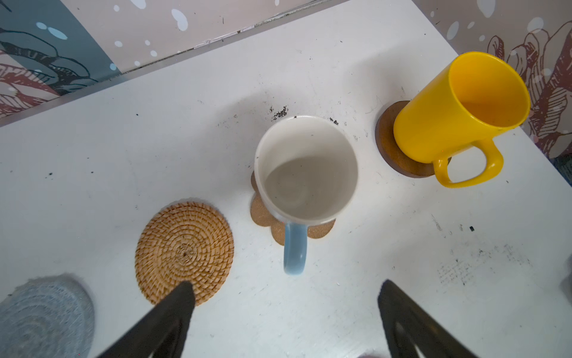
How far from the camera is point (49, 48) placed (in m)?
0.252

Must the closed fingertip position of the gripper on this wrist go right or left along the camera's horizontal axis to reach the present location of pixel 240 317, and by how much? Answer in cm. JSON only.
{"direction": "left", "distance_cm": 4.8}

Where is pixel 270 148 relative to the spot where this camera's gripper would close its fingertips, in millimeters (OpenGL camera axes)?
(-12, 72, -76)

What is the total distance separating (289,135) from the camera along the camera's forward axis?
0.177 meters

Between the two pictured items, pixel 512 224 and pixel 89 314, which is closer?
pixel 89 314

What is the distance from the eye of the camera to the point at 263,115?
28.8cm

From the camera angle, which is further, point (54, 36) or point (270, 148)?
point (54, 36)

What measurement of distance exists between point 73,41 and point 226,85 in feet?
0.638

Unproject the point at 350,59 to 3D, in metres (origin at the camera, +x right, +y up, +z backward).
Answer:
(0.108, 0.177, -0.328)

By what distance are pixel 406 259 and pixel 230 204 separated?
22.8 centimetres

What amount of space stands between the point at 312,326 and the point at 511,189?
33.1 cm

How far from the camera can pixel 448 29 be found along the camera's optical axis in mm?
405

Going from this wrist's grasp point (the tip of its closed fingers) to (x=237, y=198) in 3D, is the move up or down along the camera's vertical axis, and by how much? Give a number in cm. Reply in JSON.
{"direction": "up", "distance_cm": 2.3}

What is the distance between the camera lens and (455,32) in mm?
397

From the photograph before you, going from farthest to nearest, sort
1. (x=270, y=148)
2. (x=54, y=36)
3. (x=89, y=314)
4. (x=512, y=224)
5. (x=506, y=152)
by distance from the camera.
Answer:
(x=506, y=152) > (x=512, y=224) > (x=54, y=36) > (x=89, y=314) > (x=270, y=148)

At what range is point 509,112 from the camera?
197 millimetres

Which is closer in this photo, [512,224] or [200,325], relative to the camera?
[200,325]

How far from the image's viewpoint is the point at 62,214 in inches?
9.14

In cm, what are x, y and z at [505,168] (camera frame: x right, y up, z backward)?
(32.6, 0.9, -29.6)

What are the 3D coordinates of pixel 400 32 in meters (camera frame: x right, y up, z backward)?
(0.204, 0.235, -0.353)

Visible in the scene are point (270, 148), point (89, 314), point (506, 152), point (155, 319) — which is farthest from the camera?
point (506, 152)

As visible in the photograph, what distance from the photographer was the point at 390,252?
0.249m

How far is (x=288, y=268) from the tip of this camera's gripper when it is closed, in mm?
54

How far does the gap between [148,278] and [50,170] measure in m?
0.180

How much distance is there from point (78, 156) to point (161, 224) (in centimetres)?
14.0

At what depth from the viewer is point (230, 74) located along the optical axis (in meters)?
0.303

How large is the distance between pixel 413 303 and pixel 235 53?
351mm
